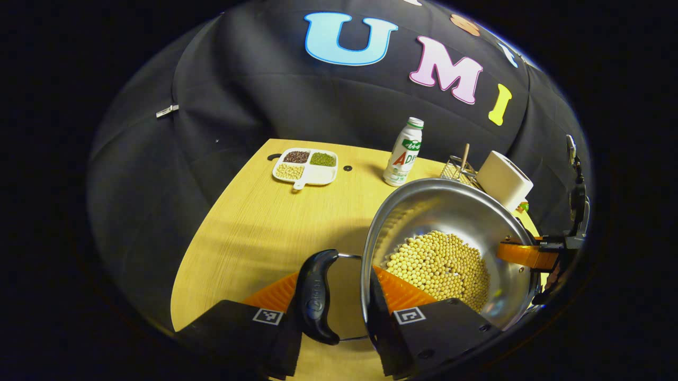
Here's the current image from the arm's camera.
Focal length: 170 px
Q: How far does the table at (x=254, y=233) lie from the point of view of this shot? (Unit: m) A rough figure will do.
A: 0.27
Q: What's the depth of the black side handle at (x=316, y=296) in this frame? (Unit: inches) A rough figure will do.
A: 3
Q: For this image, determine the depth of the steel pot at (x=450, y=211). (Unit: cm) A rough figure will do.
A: 21
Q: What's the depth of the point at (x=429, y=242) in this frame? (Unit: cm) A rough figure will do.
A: 20
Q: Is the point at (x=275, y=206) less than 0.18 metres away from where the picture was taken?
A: no
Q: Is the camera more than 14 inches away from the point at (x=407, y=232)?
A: no
